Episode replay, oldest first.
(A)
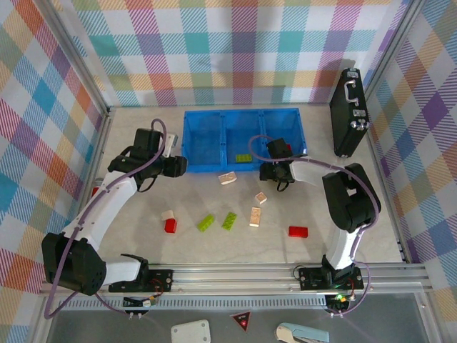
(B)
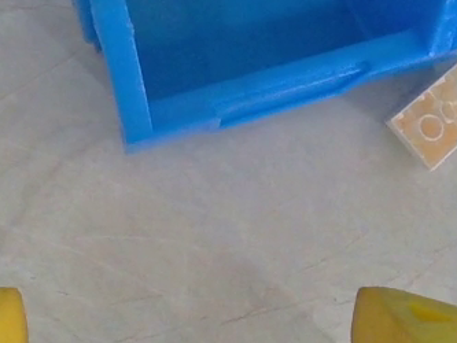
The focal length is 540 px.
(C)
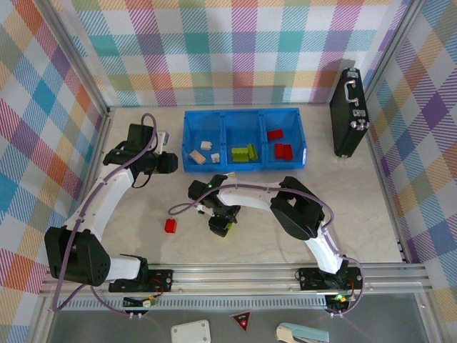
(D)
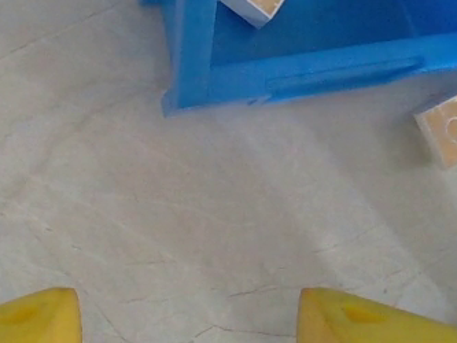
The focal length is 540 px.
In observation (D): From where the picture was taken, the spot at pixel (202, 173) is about 10.6 inches away.
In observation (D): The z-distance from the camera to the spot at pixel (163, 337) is 10.3 inches.
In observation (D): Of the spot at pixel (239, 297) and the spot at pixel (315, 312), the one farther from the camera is the spot at pixel (239, 297).
